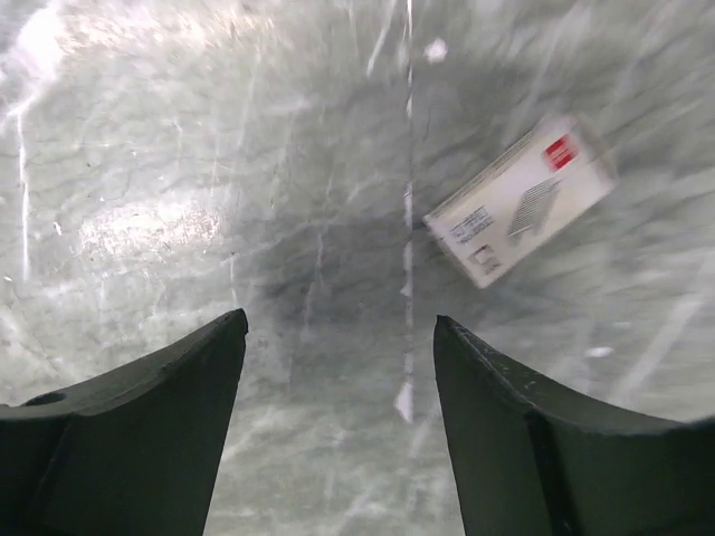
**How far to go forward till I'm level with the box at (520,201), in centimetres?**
Roughly 2.9 centimetres

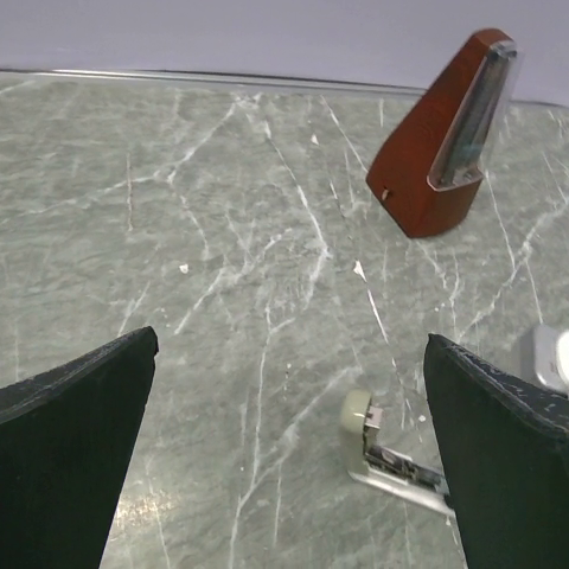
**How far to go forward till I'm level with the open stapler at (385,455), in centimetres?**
Roughly 5.4 centimetres

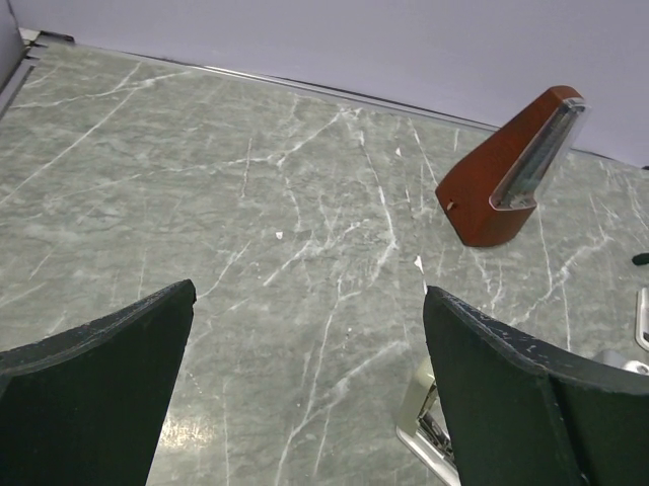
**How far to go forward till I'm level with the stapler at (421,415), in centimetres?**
Roughly 2.8 centimetres

